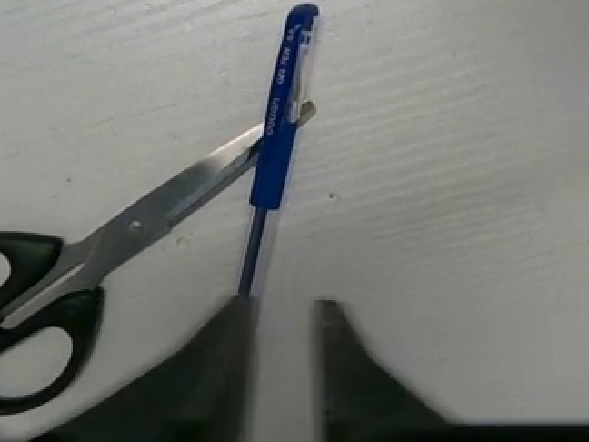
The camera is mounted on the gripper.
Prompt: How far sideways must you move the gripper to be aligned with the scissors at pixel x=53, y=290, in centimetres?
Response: left: 8.2

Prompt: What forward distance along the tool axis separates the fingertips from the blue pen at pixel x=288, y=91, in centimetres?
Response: 9.9

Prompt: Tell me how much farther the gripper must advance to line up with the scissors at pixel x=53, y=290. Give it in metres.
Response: 0.057

